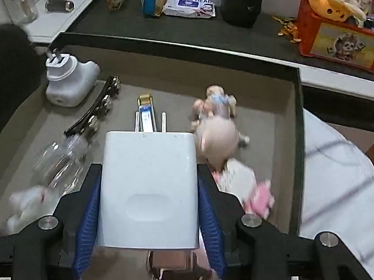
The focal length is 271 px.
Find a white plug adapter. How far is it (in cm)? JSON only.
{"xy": [69, 85], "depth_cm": 28.7}
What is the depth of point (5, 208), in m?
0.231
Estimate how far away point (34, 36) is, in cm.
93.3
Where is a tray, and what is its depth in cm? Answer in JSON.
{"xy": [295, 137], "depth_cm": 21.1}
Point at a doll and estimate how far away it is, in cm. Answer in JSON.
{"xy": [216, 129], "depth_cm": 22.1}
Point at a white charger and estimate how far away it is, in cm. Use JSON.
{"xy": [150, 185], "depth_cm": 10.1}
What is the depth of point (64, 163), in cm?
24.1
